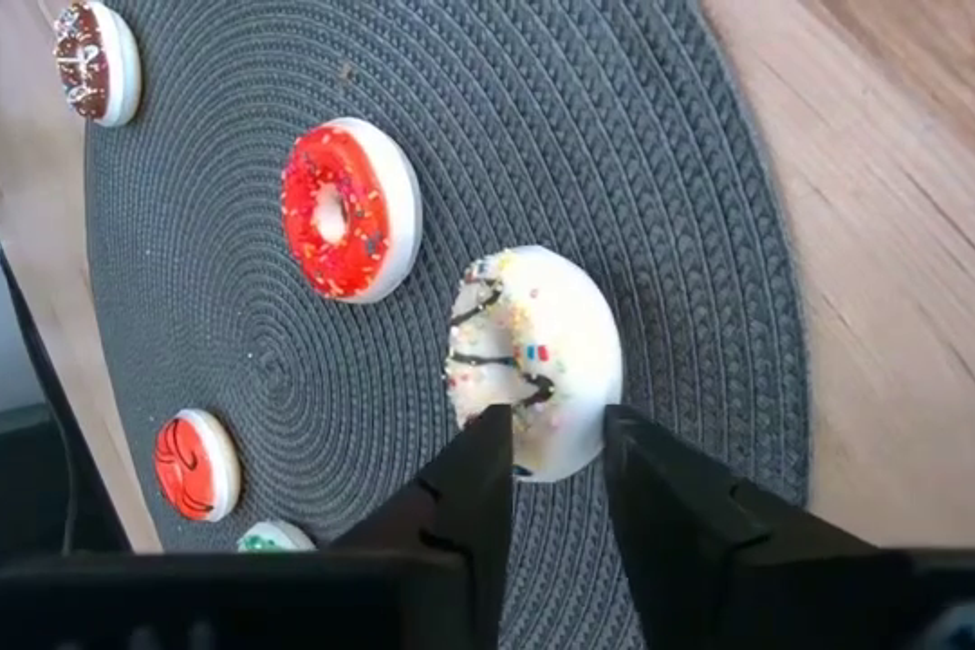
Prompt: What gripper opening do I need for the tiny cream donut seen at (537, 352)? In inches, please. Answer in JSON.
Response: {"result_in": 1.5}

